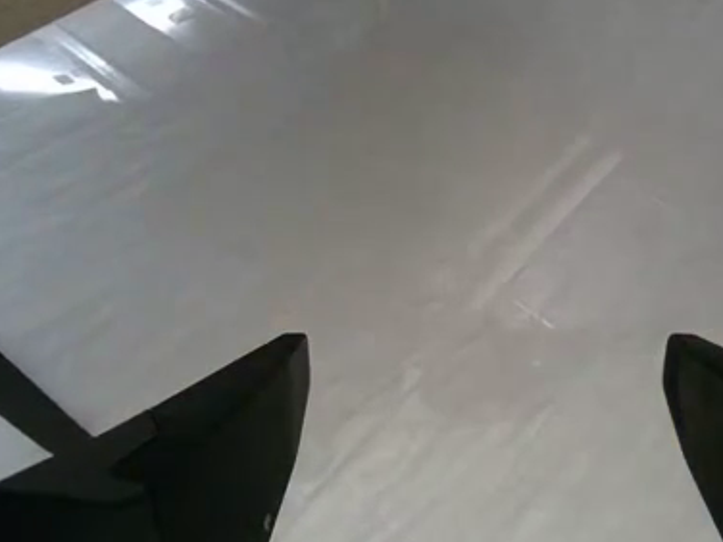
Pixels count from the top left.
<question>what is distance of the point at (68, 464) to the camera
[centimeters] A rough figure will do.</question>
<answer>7cm</answer>
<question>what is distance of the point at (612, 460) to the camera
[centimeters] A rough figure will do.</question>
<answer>21cm</answer>
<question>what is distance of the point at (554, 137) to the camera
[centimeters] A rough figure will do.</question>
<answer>30cm</answer>
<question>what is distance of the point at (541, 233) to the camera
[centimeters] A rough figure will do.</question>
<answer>27cm</answer>
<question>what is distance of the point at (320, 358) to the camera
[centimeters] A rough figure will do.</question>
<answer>24cm</answer>
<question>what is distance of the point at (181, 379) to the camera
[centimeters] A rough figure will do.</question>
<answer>24cm</answer>
